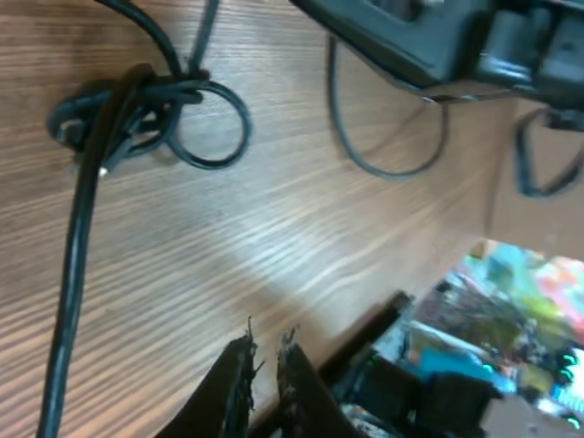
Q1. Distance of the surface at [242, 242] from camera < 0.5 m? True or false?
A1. True

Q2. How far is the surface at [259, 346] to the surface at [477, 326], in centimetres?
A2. Approx. 229.6 cm

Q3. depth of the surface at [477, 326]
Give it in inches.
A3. Approx. 90.5 in

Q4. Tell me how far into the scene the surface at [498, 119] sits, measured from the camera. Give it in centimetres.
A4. Approx. 68.2 cm

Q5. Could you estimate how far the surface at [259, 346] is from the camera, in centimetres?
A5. Approx. 33.9 cm

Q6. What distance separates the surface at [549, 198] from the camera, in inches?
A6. Approx. 29.5 in

